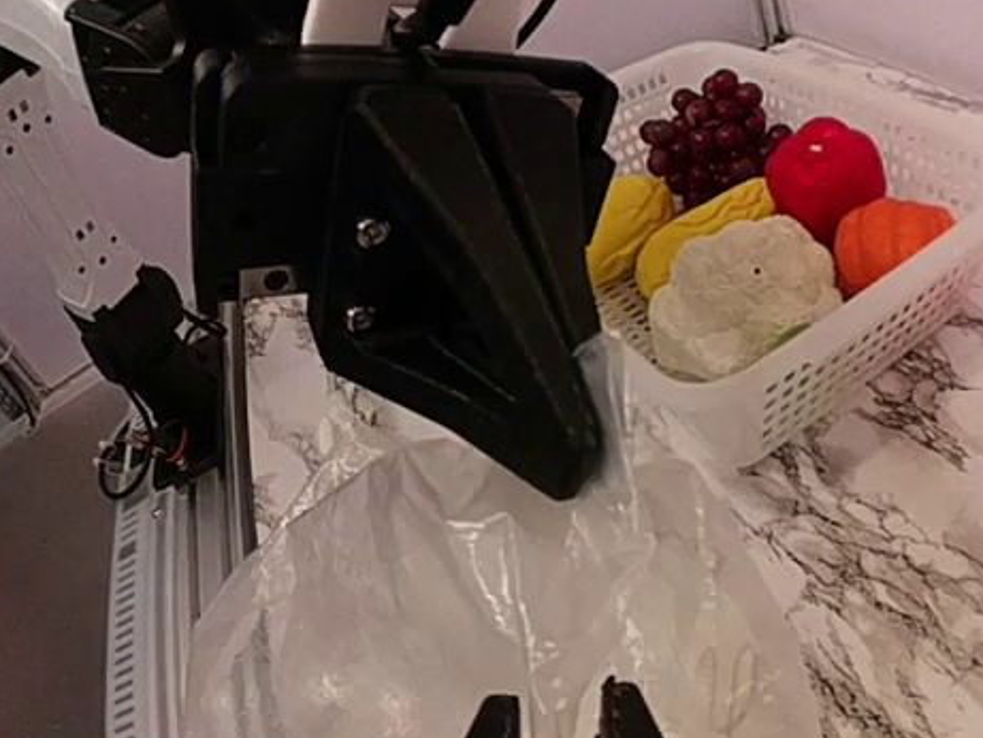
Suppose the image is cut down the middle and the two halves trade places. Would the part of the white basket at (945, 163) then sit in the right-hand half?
No.
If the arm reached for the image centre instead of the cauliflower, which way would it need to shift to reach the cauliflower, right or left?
Right.
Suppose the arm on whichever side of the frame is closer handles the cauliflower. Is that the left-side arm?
No.
